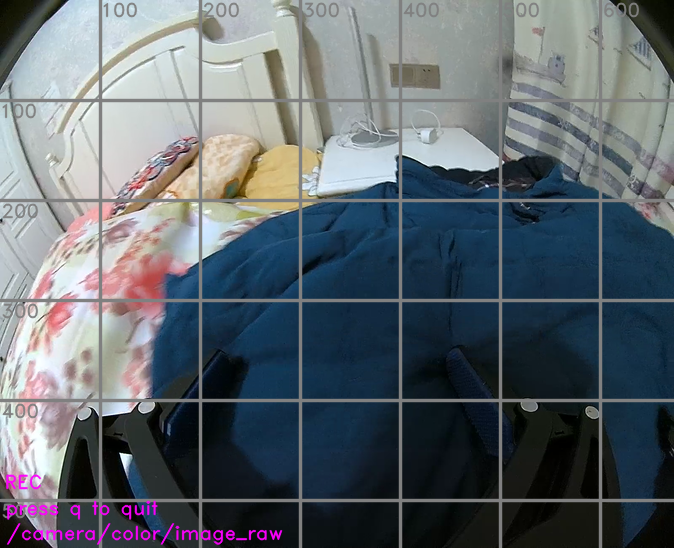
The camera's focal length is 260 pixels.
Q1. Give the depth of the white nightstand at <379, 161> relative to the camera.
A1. 63.4 centimeters.

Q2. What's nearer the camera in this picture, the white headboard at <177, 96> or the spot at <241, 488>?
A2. The spot at <241, 488>.

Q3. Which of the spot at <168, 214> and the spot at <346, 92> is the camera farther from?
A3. The spot at <346, 92>.

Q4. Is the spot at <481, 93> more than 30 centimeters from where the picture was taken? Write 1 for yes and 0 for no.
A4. 1

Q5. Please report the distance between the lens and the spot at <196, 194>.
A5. 55.3 centimeters.

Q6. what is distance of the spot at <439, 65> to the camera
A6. 61.2 centimeters.

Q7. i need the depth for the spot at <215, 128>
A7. 75.3 centimeters.

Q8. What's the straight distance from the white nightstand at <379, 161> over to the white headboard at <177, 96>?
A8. 77.2 centimeters.

